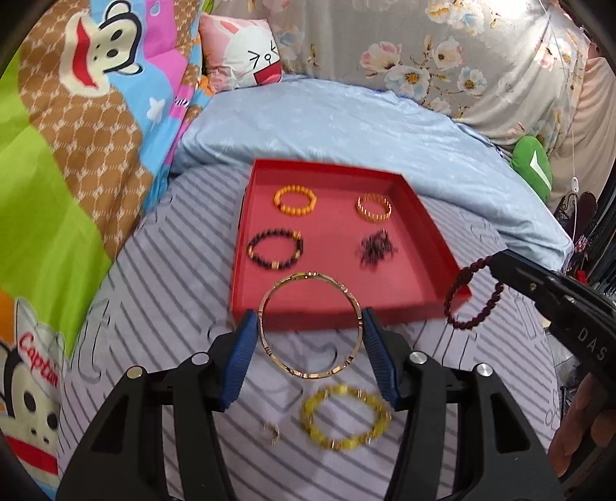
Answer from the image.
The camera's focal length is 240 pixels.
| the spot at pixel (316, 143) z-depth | 415 mm |
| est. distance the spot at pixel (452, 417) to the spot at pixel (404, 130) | 705 mm |
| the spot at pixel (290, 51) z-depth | 786 mm |
